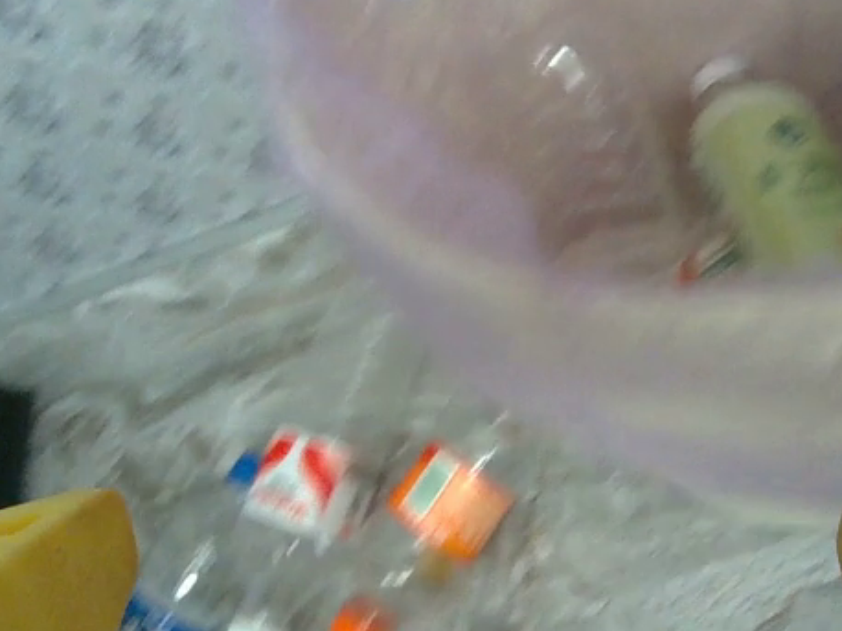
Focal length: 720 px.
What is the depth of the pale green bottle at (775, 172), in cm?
31.3
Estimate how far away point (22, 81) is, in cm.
50.1
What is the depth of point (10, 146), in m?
0.547
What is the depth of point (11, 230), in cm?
62.4
